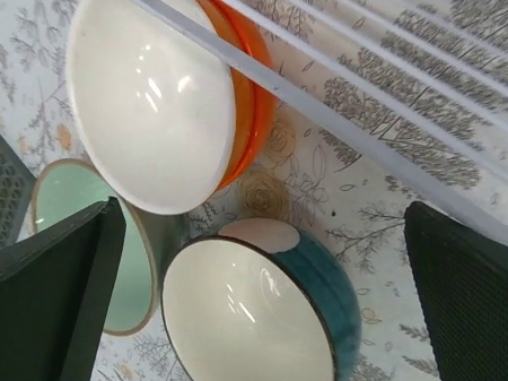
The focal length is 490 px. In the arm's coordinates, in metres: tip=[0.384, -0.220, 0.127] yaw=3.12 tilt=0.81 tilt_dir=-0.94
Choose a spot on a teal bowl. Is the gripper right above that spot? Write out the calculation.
Teal bowl: pixel (263, 315)
Where the gripper would land: (390, 131)
Offset right in the picture ≈ -0.076 m
Offset up in the picture ≈ -0.135 m
Picture right, in the arm's axes = (cos(yaw), sin(yaw)) = (cos(3.12), sin(3.12)) = (-1.000, 0.022)
Picture up, in the arm's axes = (-sin(yaw), cos(yaw)) = (-0.022, -1.000)
Move = offset right × picture right + offset up × picture up = -0.076 × (-1.000, 0.022) + (-0.135) × (-0.022, -1.000) = (0.079, 0.133) m
Target = tip + move = (0.384, -0.220) + (0.079, 0.133) = (0.463, -0.087) m
Length of the move = √(0.079² + 0.133²) = 0.155 m
Lined up (within 0.02 m)? 0.155 ≥ 0.02, so no
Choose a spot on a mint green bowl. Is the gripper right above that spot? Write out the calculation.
Mint green bowl: pixel (133, 278)
Where the gripper would land: (390, 131)
Offset right in the picture ≈ -0.162 m
Offset up in the picture ≈ -0.118 m
Picture right, in the arm's axes = (cos(yaw), sin(yaw)) = (cos(3.12), sin(3.12)) = (-1.000, 0.022)
Picture up, in the arm's axes = (-sin(yaw), cos(yaw)) = (-0.022, -1.000)
Move = offset right × picture right + offset up × picture up = -0.162 × (-1.000, 0.022) + (-0.118) × (-0.022, -1.000) = (0.165, 0.114) m
Target = tip + move = (0.384, -0.220) + (0.165, 0.114) = (0.549, -0.106) m
Length of the move = √(0.165² + 0.114²) = 0.201 m
Lined up (within 0.02 m)? 0.201 ≥ 0.02, so no
